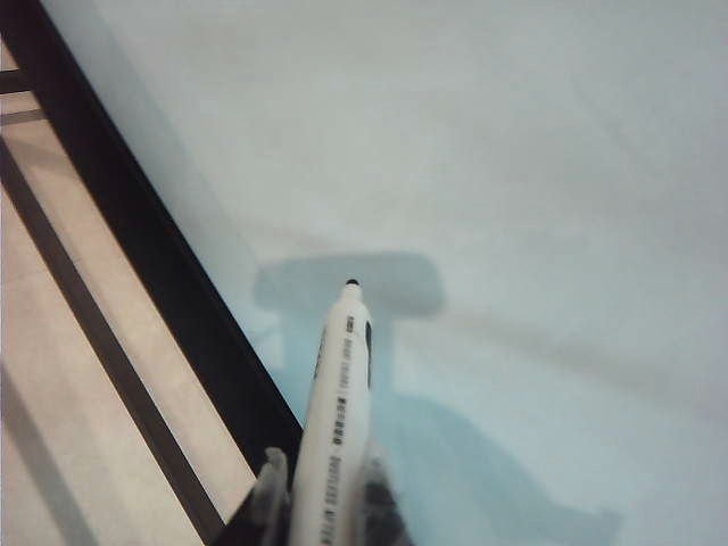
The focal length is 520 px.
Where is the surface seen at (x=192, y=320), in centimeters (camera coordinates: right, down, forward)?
(-11.1, 3.0, 32.3)

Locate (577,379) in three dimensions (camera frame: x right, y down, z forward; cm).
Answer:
(6.3, 3.3, 15.9)

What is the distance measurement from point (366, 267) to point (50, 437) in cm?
85.8

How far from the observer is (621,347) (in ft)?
0.477

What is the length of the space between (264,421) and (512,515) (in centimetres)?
15.9

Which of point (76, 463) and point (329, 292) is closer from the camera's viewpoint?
point (329, 292)

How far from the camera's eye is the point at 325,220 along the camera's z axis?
22.4 cm

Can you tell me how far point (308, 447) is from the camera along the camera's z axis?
10.3 cm

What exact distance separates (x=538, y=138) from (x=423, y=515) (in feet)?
0.593

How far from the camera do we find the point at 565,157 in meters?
0.141

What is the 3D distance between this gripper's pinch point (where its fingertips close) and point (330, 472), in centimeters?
0.2

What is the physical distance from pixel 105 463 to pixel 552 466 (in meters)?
0.874

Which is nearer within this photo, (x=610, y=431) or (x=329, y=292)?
(x=610, y=431)

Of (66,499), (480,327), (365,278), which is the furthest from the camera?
(66,499)

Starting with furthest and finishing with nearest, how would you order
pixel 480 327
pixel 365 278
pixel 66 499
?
pixel 66 499 > pixel 365 278 > pixel 480 327

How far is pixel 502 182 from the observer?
157 millimetres

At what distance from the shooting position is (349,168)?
0.203 meters

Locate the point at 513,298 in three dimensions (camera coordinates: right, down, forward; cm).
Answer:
(4.6, 0.9, 16.6)

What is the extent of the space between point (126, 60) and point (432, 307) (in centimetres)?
28.1

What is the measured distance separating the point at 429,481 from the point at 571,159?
155mm

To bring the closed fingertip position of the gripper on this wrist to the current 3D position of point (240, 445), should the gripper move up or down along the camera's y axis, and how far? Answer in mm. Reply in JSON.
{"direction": "down", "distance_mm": 61}

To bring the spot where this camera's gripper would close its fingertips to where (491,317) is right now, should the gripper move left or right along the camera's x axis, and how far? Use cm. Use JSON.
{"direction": "right", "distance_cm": 5.0}

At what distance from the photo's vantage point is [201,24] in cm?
26.2

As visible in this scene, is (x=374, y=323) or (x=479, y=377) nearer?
(x=479, y=377)

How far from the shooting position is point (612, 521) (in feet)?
0.543

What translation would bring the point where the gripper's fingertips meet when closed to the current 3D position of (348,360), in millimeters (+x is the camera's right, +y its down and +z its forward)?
(4, -15, 31)

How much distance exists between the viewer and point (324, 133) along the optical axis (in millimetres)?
208
